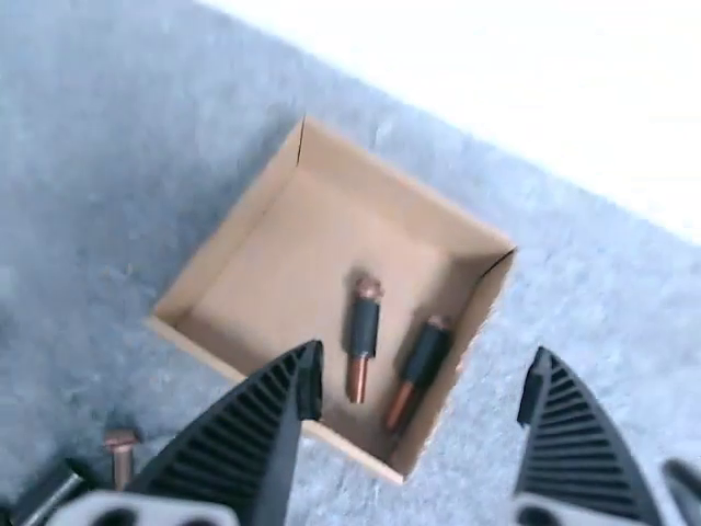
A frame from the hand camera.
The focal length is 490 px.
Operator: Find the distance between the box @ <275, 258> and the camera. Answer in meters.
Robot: 0.318 m.
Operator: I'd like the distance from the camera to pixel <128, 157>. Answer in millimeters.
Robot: 329 mm.
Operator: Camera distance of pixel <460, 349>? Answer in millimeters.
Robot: 280 mm.
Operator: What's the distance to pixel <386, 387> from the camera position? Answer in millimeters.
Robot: 302 mm.
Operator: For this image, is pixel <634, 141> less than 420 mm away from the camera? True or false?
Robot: True.
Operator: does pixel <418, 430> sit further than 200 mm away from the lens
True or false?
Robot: True.
